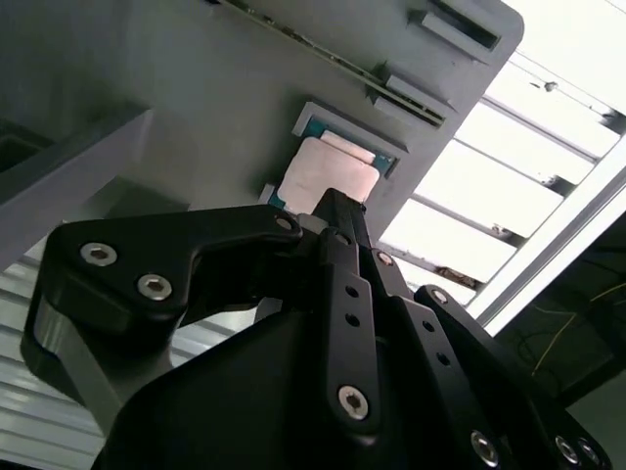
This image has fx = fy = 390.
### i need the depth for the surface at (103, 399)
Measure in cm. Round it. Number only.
6

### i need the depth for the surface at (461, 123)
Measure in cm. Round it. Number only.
19

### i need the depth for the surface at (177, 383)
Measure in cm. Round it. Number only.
6

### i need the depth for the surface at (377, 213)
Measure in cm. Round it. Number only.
22

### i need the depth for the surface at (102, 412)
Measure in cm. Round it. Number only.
6

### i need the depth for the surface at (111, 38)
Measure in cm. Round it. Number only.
18

